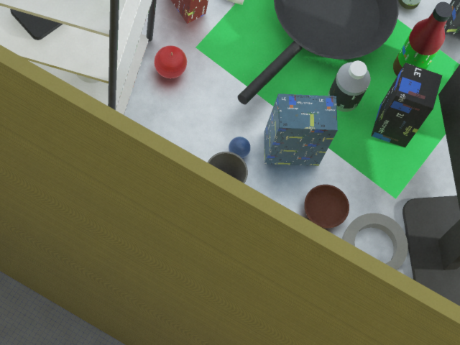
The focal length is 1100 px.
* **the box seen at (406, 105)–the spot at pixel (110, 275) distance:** 0.6 m
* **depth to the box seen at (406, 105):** 1.9 m
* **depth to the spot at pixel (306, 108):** 1.8 m
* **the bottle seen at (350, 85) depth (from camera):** 2.0 m
